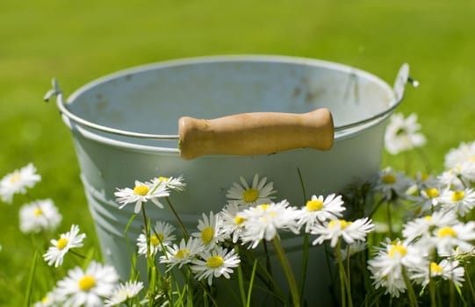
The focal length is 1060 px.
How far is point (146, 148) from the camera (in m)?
0.488
